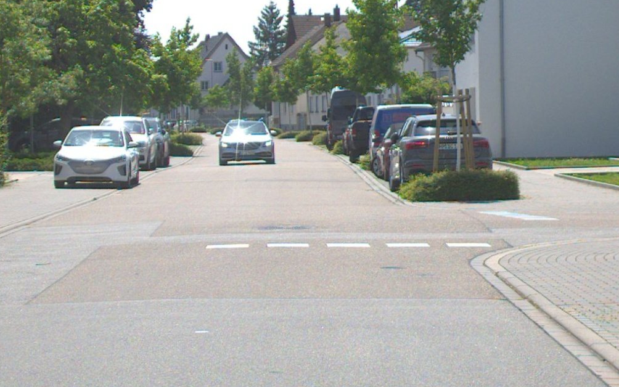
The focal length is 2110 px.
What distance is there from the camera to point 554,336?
14.9m

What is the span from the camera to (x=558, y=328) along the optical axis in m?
15.5

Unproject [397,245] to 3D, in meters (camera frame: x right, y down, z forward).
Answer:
(1.00, 0.59, 24.08)

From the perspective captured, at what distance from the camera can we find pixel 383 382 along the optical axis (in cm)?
1229

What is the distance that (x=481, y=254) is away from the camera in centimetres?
2275

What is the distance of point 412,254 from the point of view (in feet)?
74.4

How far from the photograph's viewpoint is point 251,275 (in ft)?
66.3

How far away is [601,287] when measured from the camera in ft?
60.7

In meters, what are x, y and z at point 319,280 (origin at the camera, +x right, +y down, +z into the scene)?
(0.10, 0.80, 19.54)

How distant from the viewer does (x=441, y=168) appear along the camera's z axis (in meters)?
38.4

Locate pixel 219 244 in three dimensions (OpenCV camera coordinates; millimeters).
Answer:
(-1040, 583, 24518)

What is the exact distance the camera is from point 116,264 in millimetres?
22298
